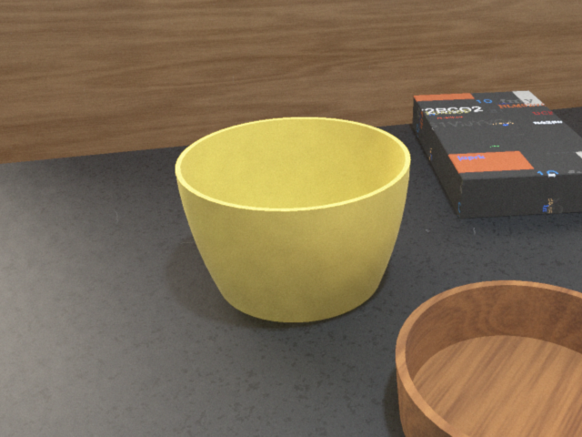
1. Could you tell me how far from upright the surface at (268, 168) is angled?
9 deg
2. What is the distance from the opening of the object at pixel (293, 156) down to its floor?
3.4 inches
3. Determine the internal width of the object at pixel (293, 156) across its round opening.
5.7 inches
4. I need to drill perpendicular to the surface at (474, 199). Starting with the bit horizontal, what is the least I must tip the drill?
0 deg
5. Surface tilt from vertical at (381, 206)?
3 deg
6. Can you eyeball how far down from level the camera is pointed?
28 deg
